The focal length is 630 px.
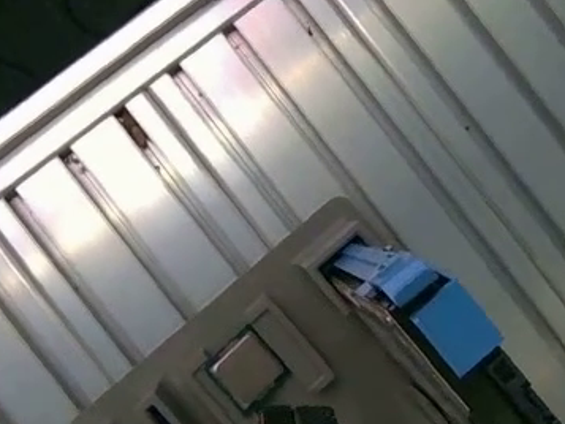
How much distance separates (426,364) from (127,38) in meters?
0.250

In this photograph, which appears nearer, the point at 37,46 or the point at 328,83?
the point at 328,83

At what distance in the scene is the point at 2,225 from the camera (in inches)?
14.00

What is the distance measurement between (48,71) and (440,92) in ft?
3.205

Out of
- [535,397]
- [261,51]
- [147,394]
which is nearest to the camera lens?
[535,397]

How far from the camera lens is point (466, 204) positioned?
0.378 meters

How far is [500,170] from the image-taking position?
38.1 centimetres

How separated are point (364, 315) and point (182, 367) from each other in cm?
10.6

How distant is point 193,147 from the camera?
1.196 ft

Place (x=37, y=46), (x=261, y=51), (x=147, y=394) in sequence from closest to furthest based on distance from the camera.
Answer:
1. (x=147, y=394)
2. (x=261, y=51)
3. (x=37, y=46)

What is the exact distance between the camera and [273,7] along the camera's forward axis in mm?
368

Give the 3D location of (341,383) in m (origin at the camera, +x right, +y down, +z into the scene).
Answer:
(0.033, 0.097, 0.361)

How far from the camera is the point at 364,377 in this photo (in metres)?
0.362

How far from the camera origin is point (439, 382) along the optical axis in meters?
0.226

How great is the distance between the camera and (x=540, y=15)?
38.3 centimetres

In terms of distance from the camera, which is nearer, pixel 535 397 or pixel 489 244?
pixel 535 397

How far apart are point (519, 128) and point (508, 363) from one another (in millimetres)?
203

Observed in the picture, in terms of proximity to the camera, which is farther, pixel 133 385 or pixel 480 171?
pixel 480 171

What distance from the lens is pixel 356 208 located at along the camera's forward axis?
14.53 inches

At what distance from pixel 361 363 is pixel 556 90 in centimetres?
20.0

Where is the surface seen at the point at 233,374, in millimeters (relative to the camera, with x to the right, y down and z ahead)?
(-27, 89, 346)

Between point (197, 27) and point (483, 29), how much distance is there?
172 millimetres

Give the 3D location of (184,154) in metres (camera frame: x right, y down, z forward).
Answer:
(-0.057, -0.034, 0.364)
